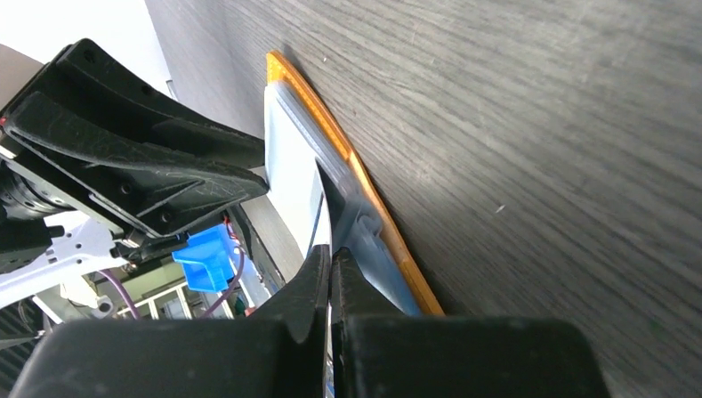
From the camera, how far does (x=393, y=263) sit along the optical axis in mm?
132

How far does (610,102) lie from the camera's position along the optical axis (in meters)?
0.06

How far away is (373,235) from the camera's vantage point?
0.445 feet

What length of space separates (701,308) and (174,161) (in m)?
0.21

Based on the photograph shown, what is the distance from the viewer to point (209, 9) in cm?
24.4

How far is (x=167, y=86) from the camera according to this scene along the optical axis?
69.9 cm

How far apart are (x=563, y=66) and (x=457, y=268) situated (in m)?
0.06

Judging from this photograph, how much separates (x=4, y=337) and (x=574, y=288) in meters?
1.01

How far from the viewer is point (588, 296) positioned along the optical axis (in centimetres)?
7.5

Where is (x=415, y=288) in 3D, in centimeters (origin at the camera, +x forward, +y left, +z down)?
(12.6, -2.1, 2.9)

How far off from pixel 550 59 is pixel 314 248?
93 mm

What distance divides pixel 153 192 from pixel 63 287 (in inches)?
30.44

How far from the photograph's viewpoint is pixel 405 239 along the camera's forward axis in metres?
0.13

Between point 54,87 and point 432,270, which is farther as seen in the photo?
point 54,87

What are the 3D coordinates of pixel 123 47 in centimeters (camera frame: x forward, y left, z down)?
(62.1, 37.6, -25.0)

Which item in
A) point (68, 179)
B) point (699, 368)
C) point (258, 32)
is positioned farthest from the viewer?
point (68, 179)

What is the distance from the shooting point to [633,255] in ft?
0.21

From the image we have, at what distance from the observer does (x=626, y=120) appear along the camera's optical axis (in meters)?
0.06

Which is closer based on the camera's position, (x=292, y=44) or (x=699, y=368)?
(x=699, y=368)

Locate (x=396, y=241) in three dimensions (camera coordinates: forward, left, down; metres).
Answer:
(0.129, -0.015, 0.014)

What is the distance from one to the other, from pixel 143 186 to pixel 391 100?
17.0 cm

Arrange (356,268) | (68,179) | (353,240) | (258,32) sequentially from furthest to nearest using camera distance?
(68,179), (258,32), (353,240), (356,268)

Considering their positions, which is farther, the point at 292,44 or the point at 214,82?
the point at 214,82
